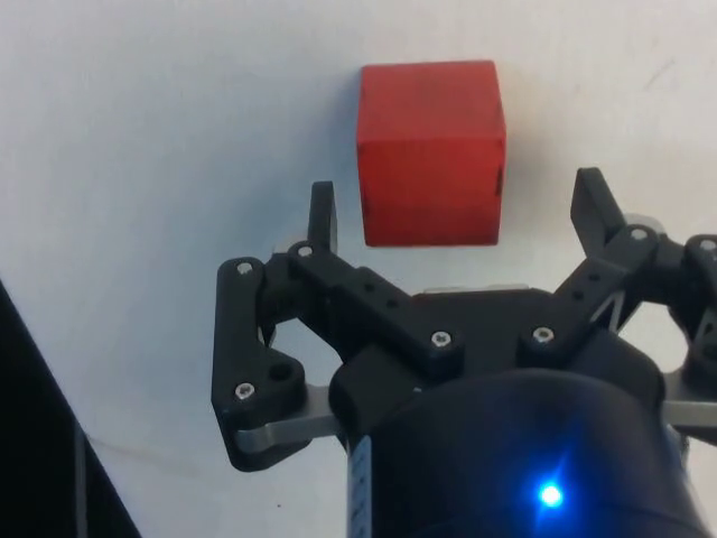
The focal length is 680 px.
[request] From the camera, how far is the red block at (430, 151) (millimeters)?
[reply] 228
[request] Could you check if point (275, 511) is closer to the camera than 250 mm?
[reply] No
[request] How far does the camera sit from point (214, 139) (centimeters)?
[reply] 28.8
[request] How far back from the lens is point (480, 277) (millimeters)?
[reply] 337
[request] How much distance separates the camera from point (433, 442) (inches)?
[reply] 4.4
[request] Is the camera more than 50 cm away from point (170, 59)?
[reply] No
